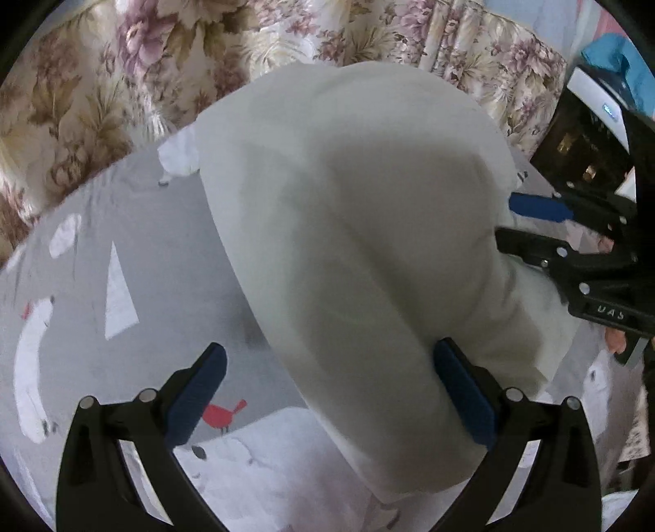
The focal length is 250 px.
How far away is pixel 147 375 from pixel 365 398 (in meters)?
0.135

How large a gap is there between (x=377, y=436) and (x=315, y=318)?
0.050 meters

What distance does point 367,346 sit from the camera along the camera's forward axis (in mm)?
86

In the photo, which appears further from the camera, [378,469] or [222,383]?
[222,383]

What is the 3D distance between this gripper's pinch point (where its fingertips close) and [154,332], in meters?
0.113

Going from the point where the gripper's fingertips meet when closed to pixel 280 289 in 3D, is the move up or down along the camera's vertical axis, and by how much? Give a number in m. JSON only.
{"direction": "up", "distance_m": 0.027}

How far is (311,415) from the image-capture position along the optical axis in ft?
0.394

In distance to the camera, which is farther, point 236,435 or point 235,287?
point 235,287

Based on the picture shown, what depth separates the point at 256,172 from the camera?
0.104 meters

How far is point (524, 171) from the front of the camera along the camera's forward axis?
0.256 meters

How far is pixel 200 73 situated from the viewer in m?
0.251

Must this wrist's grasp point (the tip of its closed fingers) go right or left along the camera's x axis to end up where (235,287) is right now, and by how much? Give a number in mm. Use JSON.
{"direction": "left", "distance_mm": 58}

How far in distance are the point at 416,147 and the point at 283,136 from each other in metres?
0.065

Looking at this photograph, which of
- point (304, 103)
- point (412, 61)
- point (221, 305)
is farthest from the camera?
point (412, 61)

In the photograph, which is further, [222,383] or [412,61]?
[412,61]

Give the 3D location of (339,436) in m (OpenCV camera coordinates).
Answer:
(0.004, 0.062, 0.078)

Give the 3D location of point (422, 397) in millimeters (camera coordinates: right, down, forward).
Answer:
(35, 48, 80)

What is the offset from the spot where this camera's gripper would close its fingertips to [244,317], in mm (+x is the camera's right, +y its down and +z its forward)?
(-50, -5, 13)

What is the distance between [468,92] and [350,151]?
716 mm

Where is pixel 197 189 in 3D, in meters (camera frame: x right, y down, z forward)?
(-0.113, -0.069, 0.189)

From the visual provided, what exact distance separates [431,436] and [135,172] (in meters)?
0.324

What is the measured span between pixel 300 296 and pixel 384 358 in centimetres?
3.8

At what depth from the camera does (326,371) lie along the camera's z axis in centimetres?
8.3

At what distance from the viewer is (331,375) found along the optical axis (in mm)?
82

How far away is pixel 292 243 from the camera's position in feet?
0.309

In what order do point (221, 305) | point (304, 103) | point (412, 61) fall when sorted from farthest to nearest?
point (412, 61), point (221, 305), point (304, 103)

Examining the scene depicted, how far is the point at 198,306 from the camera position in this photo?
144 millimetres
